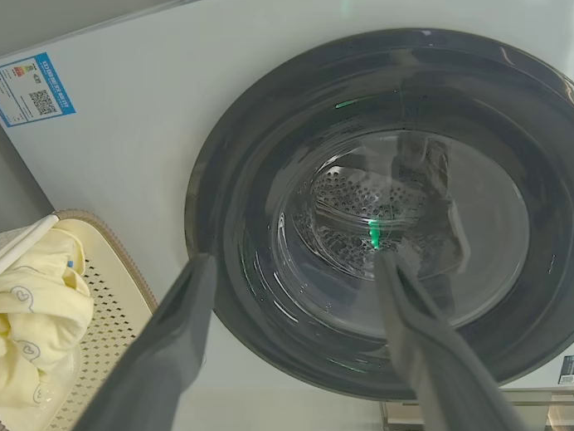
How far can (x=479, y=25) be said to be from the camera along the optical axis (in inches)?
13.90

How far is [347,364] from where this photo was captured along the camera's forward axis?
55.2 cm

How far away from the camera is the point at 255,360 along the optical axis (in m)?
0.61

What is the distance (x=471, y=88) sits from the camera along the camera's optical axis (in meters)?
0.37

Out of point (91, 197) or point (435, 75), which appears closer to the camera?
point (435, 75)

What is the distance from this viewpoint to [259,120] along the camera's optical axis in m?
0.40

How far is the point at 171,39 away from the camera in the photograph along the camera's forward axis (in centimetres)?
38.9

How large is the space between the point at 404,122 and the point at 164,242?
31.7 cm

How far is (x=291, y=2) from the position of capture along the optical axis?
36.2 centimetres

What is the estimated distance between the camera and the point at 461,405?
0.07m

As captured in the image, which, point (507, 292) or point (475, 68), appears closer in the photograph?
point (475, 68)

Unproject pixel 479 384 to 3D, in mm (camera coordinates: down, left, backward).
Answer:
(29, -33, -68)

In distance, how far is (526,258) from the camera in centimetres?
45.2

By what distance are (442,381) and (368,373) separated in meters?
0.52

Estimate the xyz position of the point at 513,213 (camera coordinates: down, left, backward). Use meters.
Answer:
(-0.001, -0.252, -0.448)

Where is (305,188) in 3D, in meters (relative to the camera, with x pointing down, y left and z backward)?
(-0.031, -0.022, -0.486)

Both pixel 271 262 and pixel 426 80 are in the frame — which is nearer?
pixel 426 80

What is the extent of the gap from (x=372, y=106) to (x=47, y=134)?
0.36 meters

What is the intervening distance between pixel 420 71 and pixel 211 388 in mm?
563

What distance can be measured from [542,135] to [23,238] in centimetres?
50.6

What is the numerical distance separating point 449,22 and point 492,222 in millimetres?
226
